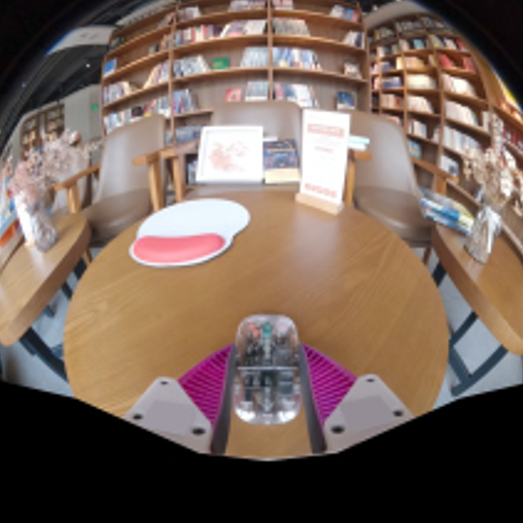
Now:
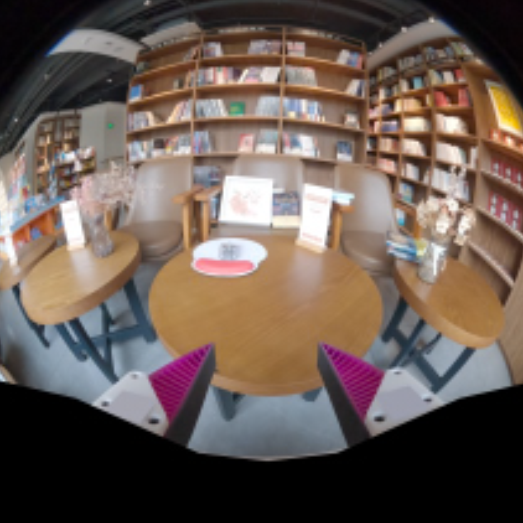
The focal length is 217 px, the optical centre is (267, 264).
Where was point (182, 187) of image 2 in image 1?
[153, 148]
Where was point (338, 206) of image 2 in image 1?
[351, 152]
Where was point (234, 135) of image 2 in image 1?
[219, 91]
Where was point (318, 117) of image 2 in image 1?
[313, 66]
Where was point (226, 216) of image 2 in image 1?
[206, 175]
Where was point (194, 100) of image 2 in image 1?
[171, 61]
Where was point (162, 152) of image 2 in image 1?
[140, 118]
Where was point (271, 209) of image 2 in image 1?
[262, 161]
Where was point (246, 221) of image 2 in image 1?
[231, 178]
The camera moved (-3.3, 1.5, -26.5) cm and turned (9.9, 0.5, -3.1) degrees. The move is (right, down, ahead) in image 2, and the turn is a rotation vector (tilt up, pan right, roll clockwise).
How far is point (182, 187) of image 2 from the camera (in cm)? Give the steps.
Same point in image 1: (153, 148)
Lens distortion: too large to triangulate
Depth by eye ≈ 127.3 cm
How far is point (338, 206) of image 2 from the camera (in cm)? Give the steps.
Same point in image 1: (351, 152)
Lens distortion: too large to triangulate
Depth by eye ≈ 96.9 cm
